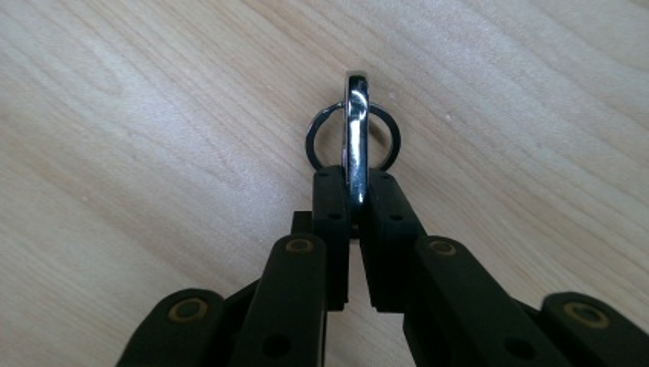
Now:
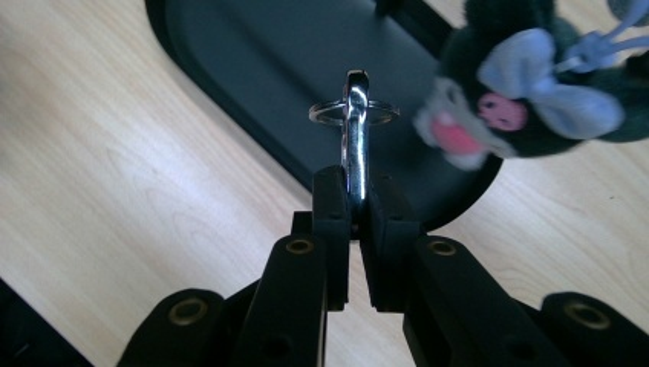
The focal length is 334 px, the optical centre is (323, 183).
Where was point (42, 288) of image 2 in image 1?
out of view
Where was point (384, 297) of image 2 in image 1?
on the gripper
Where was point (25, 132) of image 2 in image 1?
out of view
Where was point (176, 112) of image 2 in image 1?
out of view
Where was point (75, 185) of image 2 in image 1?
out of view
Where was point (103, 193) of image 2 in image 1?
out of view
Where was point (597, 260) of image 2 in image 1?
out of view
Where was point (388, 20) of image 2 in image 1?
out of view
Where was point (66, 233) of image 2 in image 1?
out of view
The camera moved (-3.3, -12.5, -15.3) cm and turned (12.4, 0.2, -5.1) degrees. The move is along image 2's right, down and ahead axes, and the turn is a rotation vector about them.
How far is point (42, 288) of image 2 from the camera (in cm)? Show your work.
Match in image 1: out of view, so can't triangulate
Depth by eye ≈ 27.3 cm
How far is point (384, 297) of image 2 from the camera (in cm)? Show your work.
Match in image 1: it moves with the camera, so can't triangulate
Depth by eye ≈ 7.9 cm
